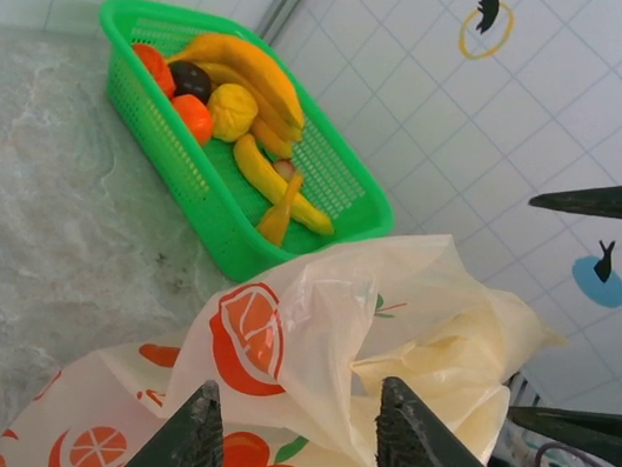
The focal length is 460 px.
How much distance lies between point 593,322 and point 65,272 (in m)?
0.697

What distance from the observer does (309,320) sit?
7.15 inches

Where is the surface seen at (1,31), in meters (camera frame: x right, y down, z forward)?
(-0.355, -0.232, 0.517)

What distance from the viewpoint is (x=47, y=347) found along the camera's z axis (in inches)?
13.31

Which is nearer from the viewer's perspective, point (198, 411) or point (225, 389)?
point (198, 411)

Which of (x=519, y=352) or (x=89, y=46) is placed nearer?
(x=519, y=352)

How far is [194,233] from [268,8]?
51.3 centimetres

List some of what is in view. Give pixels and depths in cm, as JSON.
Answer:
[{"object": "bag", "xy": [308, 349], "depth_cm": 17.6}, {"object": "green basket", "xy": [179, 185], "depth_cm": 48.4}]

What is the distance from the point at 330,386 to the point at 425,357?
40 mm

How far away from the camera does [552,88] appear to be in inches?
25.33

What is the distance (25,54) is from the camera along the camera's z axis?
19.88 inches

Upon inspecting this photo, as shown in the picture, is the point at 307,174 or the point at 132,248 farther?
the point at 307,174

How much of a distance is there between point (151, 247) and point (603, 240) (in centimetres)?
60.0

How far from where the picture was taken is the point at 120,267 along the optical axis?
41.8 cm

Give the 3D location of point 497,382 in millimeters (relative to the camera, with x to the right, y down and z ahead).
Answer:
(71, 57, 176)

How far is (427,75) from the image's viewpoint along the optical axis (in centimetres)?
72.9

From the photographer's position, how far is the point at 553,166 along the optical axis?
0.664 metres

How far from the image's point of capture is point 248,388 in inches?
7.23
